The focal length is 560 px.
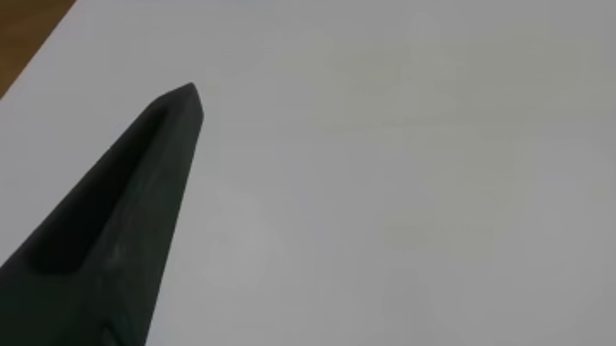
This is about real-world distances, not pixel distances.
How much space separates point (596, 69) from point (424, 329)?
217 millimetres

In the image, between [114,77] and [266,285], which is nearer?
[266,285]

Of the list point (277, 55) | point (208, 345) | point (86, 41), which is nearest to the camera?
point (208, 345)

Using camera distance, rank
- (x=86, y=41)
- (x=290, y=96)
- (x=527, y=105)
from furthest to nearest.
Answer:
(x=86, y=41)
(x=290, y=96)
(x=527, y=105)

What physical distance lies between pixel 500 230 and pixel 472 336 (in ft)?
0.189

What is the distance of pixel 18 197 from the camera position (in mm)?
317

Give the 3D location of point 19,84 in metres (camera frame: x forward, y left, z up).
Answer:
(0.386, 0.189, 0.059)

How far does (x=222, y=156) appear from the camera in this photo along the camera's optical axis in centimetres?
32.1

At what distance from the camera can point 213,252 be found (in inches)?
10.95

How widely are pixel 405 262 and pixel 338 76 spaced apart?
147 millimetres

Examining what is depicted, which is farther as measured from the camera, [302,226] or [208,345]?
[302,226]

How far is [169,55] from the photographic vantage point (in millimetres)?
392

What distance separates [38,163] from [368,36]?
0.220 meters

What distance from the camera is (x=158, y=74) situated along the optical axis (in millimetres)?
380

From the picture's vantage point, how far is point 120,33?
0.417 meters

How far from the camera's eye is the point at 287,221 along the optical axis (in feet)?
0.934

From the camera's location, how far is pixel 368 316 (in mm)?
246

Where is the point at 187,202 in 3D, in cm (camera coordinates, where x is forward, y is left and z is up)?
(30.1, 6.2, -1.5)

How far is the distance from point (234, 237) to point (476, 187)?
0.126m

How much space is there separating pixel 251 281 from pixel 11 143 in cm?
18.3

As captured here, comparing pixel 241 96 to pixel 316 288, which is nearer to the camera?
pixel 316 288

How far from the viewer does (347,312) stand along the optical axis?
248mm

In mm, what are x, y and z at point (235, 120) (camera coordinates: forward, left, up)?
(339, 42, 32)
